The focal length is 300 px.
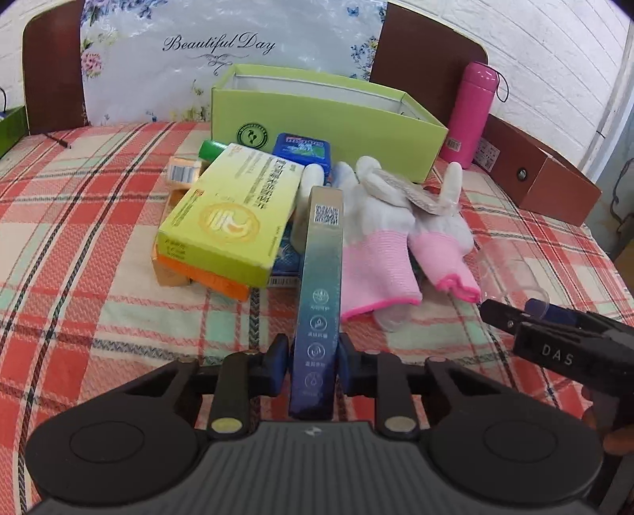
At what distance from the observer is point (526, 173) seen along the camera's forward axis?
0.380 metres

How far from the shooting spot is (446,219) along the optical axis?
24.5 cm

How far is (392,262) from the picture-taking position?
206 millimetres

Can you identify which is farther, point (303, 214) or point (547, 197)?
point (547, 197)

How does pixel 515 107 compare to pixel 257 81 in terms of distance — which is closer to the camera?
pixel 257 81

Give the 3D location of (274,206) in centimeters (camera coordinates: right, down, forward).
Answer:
(-2.5, -3.9, 18.3)

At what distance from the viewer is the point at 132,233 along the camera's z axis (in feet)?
0.727

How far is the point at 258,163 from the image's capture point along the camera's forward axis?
0.210 metres

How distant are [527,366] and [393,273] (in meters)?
0.164

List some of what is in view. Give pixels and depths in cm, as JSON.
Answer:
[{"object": "yellow-green medicine box", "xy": [230, 214], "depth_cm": 16.6}, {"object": "open green cardboard box", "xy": [317, 119], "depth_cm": 29.1}, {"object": "long blue-green gradient box", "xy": [321, 285], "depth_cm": 15.0}, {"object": "blue tin", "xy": [303, 153], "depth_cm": 25.0}]

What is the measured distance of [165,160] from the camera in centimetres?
30.2

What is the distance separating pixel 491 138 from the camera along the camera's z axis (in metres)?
0.451

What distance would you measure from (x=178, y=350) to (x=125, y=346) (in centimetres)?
3.7

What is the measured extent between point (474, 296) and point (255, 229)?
0.180m

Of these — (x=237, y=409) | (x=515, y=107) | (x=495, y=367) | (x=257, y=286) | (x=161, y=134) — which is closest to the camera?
(x=237, y=409)

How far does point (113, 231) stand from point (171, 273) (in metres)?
0.093

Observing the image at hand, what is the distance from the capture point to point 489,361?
0.204 meters

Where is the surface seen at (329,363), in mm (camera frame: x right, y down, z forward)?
(7, 41, 123)
